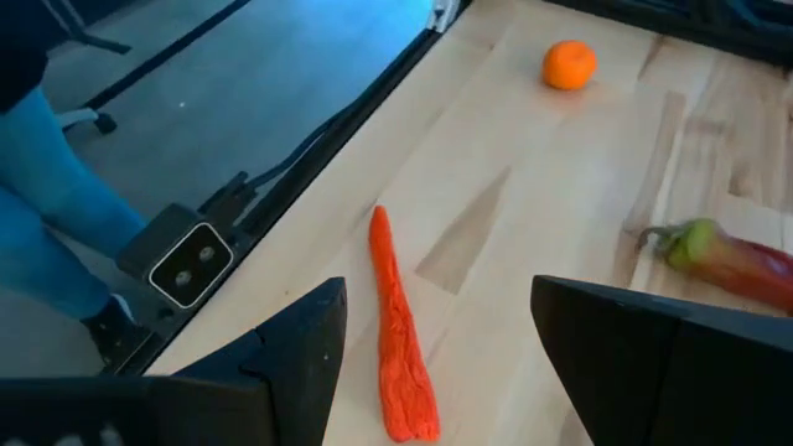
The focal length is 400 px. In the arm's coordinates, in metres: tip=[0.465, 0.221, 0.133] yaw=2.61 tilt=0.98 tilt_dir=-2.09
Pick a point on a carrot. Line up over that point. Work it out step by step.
Carrot: pixel (411, 420)
Going straight down, the gripper lands at: (427, 395)
Offset right in the picture ~ -0.008 m
Offset up in the picture ~ -0.012 m
Picture right, in the arm's axes = (cos(yaw), sin(yaw)) = (cos(2.61), sin(2.61)) = (-0.862, 0.507)
Picture up, in the arm's axes = (-sin(yaw), cos(yaw)) = (-0.507, -0.862)
Move = offset right * picture right + offset up * picture up = -0.008 * (-0.862, 0.507) + (-0.012) * (-0.507, -0.862) = (0.013, 0.006) m
Target = tip + move = (0.465, 0.221) + (0.013, 0.006) = (0.478, 0.227) m
Distance to move = sqrt(0.013**2 + 0.006**2) = 0.014 m
Lined up to begin with (within 0.02 m)? 0.014 < 0.02, so yes
